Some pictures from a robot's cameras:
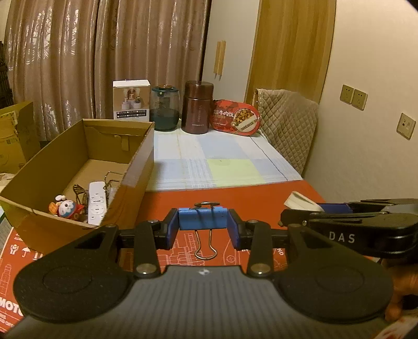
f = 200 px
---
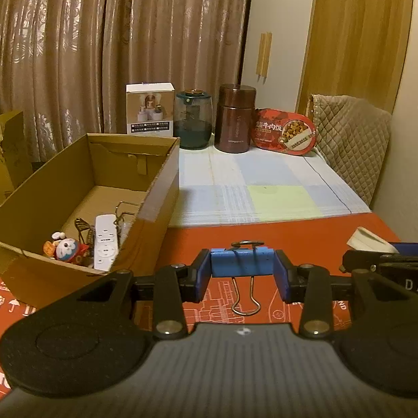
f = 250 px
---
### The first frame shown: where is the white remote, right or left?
Left

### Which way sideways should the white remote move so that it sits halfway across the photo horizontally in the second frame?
Right

